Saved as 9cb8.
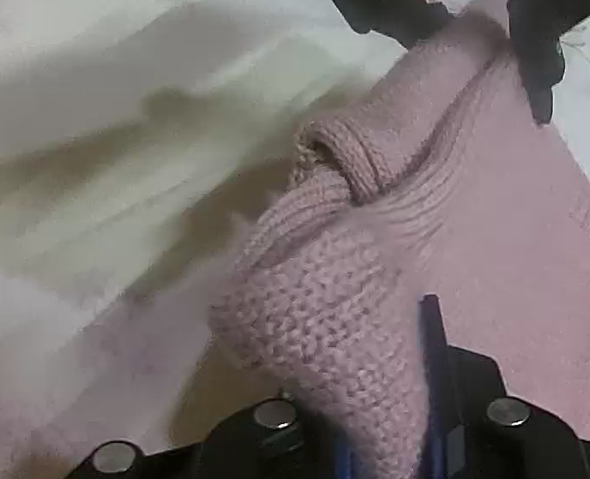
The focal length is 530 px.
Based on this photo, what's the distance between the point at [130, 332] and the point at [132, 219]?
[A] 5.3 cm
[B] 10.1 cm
[A]
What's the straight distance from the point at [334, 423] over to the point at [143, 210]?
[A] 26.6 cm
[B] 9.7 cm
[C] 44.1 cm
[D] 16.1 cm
[D]
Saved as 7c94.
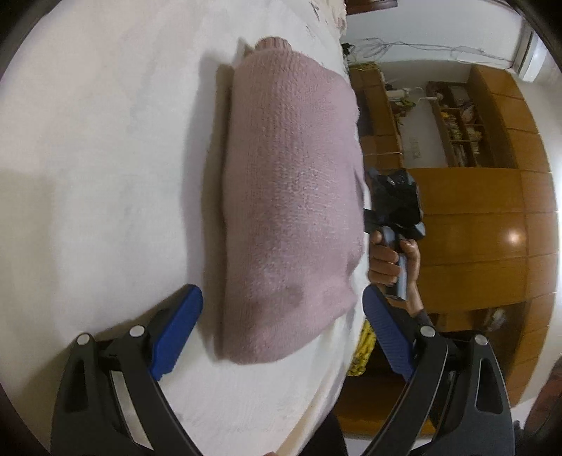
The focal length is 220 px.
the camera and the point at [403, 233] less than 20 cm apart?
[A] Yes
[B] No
[B]
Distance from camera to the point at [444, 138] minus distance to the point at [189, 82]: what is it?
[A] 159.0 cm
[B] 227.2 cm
[A]
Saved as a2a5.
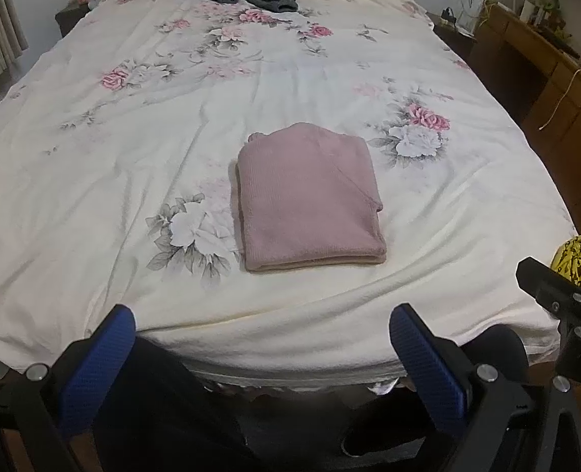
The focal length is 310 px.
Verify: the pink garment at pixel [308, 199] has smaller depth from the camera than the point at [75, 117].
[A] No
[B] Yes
[B]
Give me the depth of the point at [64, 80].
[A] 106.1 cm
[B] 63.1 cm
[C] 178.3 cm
[B]
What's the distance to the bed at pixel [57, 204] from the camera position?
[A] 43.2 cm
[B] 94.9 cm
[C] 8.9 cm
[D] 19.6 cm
[A]
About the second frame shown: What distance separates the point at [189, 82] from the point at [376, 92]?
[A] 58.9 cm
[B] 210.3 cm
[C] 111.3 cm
[B]
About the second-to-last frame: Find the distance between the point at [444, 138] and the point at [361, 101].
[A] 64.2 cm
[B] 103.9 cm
[B]
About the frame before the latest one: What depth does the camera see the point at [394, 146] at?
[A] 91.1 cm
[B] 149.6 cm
[B]
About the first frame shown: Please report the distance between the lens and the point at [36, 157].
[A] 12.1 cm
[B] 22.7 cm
[B]
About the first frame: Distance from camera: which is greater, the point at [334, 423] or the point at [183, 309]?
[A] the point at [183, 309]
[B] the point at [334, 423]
[A]
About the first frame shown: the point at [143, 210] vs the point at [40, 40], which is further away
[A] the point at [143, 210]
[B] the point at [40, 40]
[B]
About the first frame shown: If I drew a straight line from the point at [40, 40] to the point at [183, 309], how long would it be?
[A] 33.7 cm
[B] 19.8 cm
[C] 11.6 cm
[B]
